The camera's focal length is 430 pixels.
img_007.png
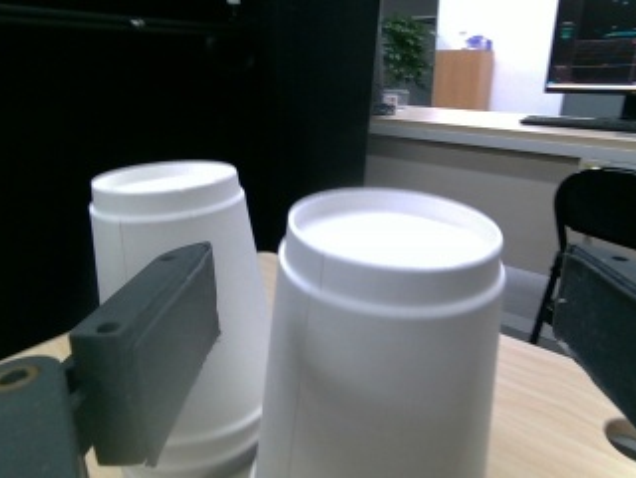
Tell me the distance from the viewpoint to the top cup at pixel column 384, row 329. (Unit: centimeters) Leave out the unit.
10.1
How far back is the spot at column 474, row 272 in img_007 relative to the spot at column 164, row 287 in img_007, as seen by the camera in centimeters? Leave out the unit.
2.3
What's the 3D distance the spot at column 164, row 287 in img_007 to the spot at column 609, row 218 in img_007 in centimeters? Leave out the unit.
95.6
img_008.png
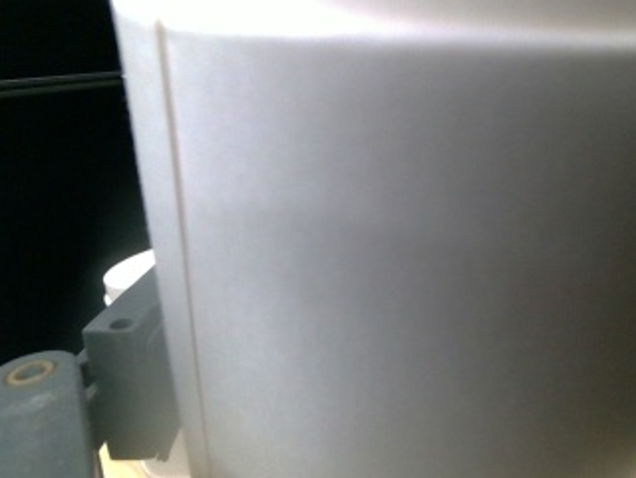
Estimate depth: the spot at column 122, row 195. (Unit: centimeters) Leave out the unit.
139.0
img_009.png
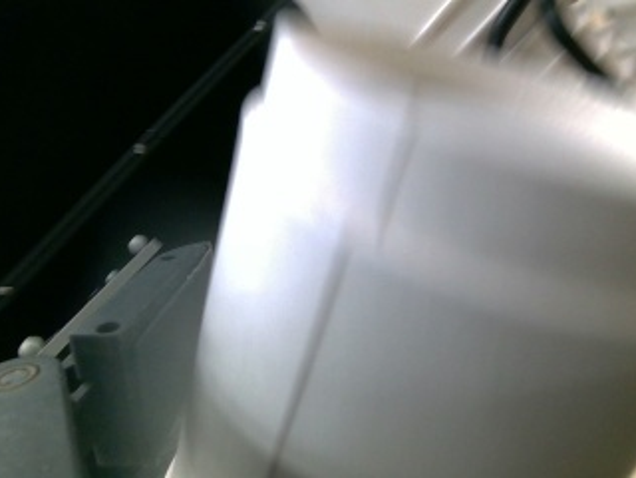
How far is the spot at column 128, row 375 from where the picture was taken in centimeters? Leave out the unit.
6.5
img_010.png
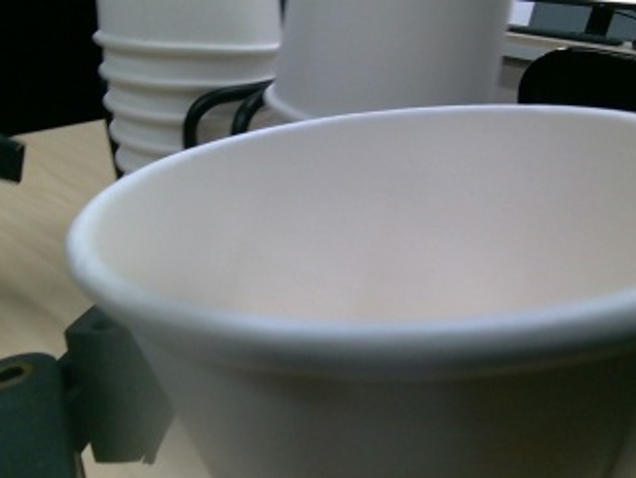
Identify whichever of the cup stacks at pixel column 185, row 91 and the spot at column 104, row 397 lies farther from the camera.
cup stacks at pixel column 185, row 91
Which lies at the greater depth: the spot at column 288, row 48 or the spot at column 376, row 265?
spot at column 288, row 48
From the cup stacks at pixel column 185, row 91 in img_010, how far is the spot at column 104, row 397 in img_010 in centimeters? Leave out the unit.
14.3
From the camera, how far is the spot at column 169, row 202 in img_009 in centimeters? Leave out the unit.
125.7
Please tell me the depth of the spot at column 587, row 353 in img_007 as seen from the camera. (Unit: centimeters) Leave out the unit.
8.5
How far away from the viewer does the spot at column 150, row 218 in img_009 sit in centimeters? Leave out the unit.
122.7
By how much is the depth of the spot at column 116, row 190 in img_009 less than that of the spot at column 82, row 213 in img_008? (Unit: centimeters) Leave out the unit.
17.5
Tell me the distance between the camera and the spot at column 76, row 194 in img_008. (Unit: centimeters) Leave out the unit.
129.2
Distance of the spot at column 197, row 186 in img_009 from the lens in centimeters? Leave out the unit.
129.7
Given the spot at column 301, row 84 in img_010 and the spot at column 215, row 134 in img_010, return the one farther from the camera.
spot at column 215, row 134 in img_010
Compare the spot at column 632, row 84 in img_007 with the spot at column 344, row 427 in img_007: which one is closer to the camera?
spot at column 344, row 427 in img_007
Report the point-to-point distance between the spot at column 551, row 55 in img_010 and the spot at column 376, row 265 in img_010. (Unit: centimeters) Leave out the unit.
92.6
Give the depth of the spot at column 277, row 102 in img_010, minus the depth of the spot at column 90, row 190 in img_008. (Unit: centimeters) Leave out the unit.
-117.1
